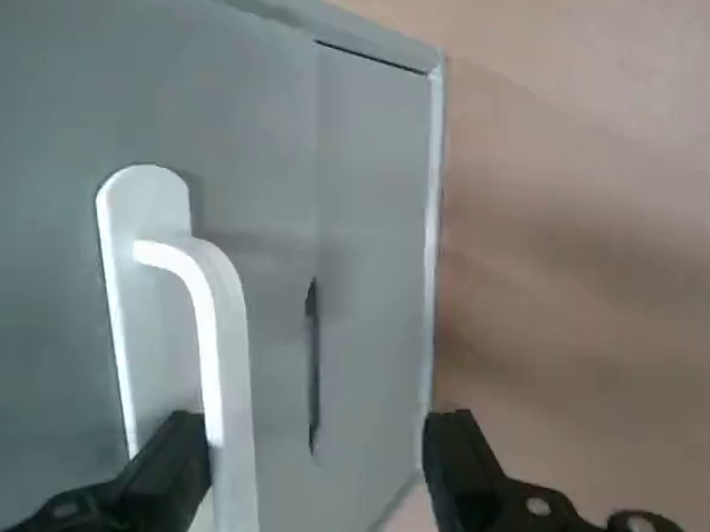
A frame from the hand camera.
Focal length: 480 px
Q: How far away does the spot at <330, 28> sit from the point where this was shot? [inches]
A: I'd estimate 8.8 in.
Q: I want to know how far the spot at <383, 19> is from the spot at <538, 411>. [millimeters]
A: ~313 mm
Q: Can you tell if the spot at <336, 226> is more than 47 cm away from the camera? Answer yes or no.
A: No.
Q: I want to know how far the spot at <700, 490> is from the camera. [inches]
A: About 11.9 in.
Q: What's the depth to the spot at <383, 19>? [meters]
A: About 0.352 m from the camera.
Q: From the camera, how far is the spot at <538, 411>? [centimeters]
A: About 35.0 cm from the camera.
